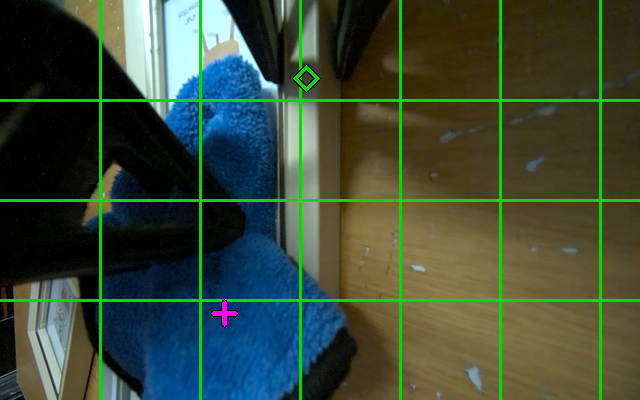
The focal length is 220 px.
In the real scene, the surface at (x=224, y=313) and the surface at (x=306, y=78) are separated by 86 millimetres, point to point.
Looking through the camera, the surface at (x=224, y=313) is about 80 millimetres away.
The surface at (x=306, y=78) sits 84 millimetres from the camera.
